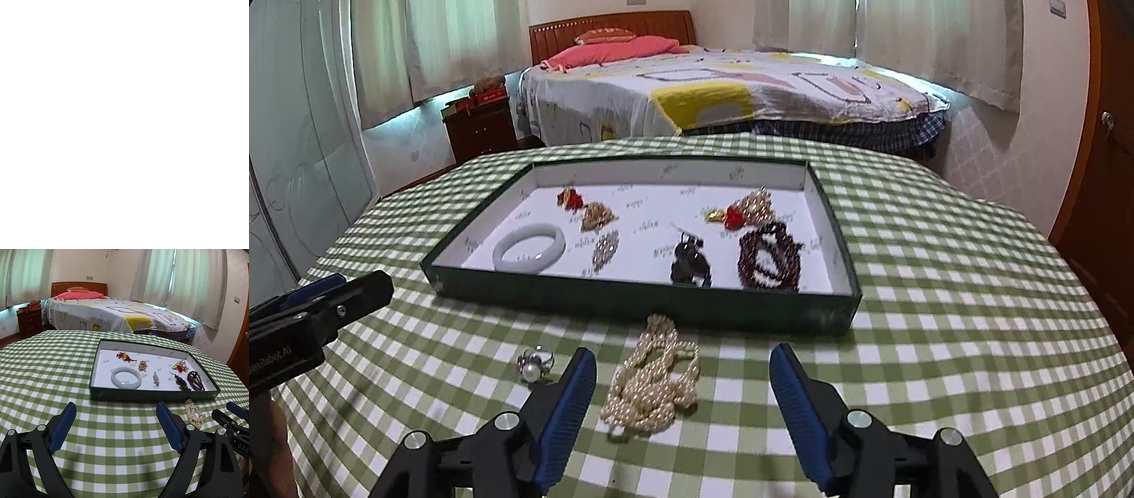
Q1. Range to the surface at (113, 435)? Round it.
A1. around 6 inches

Q2. For the dark green tray at (151, 396) and the dark nightstand at (29, 323), whose distance to the camera is larger?
A2. the dark nightstand

Q3. What's the distance to the green checked cloth at (30, 383) from the camera position? Round it.
A3. around 8 inches

Q4. From this vantage point, how far off is the surface at (122, 464)? Round it.
A4. around 5 inches

Q5. Give the depth of the surface at (118, 298) relative to the camera. Round it.
A5. around 89 inches

Q6. Not the pixel distance, the real one: how far is the green checked cloth at (30, 383) from the dark green tray at (151, 396)? Round it.
A6. around 10 inches

Q7. Is the surface at (52, 341) nearer to the camera than the surface at (84, 322), or the other way round?
A7. the surface at (52, 341)

Q8. Depth estimate for the surface at (44, 344), please. Round it.
A8. around 14 inches

